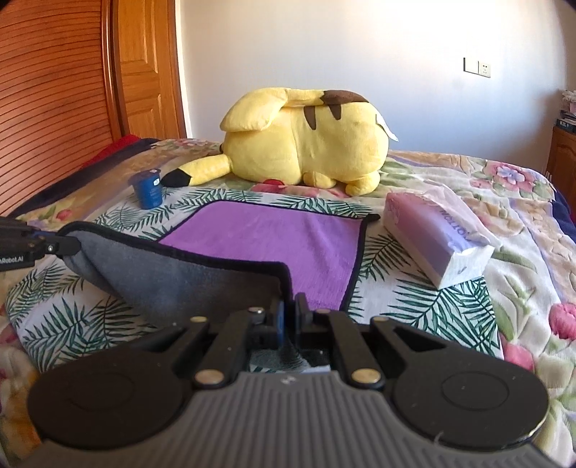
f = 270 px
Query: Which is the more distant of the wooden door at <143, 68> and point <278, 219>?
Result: wooden door at <143, 68>
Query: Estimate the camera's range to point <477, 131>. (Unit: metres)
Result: 1.120
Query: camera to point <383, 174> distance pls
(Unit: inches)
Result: 23.6
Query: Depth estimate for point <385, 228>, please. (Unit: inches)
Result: 15.0
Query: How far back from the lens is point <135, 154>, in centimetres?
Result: 75.5
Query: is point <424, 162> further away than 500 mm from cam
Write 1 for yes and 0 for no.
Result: 1
